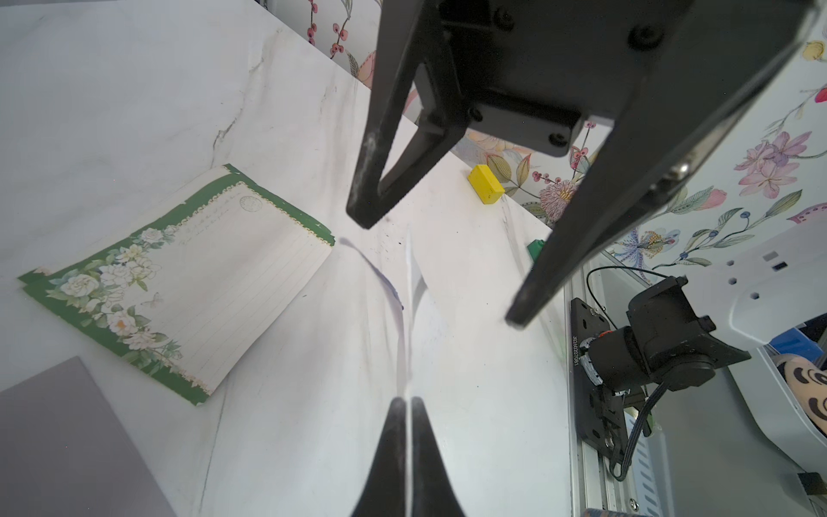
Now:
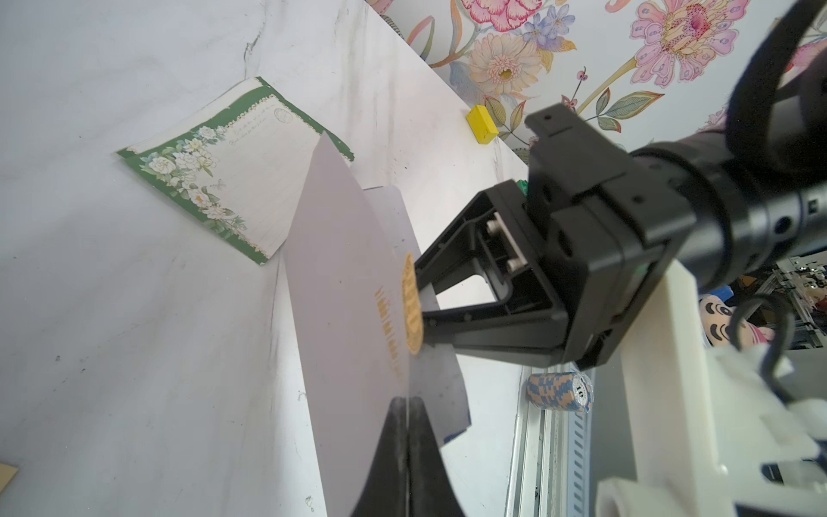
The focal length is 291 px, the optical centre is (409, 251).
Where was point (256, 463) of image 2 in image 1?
out of view
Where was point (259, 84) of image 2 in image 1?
[226, 172]
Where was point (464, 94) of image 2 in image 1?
[464, 155]
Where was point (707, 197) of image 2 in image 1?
moved
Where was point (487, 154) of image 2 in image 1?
[494, 214]
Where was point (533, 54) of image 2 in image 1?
hidden
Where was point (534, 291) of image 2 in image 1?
moved
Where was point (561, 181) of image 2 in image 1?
moved
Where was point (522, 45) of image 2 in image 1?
hidden
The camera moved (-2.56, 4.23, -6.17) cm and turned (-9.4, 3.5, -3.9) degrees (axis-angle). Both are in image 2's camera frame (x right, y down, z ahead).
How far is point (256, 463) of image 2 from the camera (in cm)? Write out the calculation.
Same point in image 1: out of view, so can't triangulate
Depth by eye ≈ 20.2 cm
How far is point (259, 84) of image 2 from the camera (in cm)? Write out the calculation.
Same point in image 1: (226, 172)
Lens distortion: small, but non-square pixels can throw off triangulation
Depth by eye ≈ 32.5 cm
